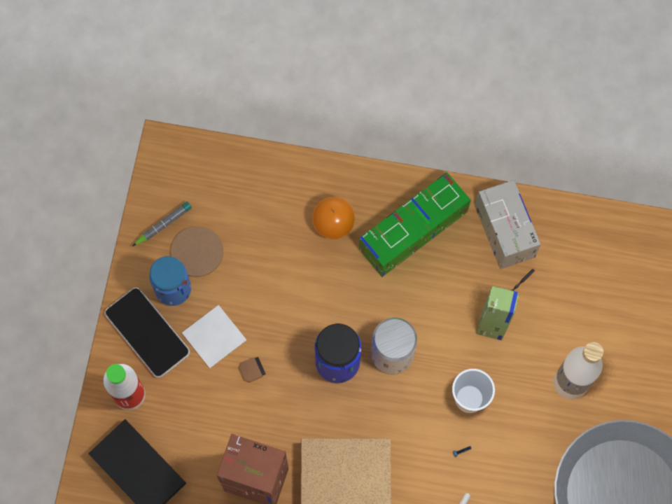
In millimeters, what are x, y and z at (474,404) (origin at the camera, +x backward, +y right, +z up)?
(-2523, 235, -258)

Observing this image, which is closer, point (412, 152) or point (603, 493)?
point (603, 493)

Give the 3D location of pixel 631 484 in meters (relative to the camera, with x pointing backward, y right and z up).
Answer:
(-2.484, 0.494, -0.388)

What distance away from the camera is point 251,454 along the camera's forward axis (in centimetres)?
232.1

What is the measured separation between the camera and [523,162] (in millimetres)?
3445

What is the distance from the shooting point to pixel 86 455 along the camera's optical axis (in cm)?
250.0

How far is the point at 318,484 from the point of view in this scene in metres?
2.45

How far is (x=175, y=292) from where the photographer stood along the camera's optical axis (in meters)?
2.50

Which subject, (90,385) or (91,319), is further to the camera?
(91,319)

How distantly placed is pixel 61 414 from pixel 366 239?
1052 millimetres

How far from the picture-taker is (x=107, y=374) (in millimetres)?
2366

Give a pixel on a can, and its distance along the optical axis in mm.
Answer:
(393, 346), 2443 mm

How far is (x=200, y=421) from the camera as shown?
8.257ft

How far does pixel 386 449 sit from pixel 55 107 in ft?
4.67

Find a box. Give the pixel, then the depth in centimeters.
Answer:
(136, 466), 247.2 centimeters

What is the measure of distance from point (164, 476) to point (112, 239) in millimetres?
1029

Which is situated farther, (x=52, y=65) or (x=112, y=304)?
(x=52, y=65)

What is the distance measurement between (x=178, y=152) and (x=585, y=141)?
1.18 metres

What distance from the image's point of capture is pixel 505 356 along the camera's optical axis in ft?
8.37
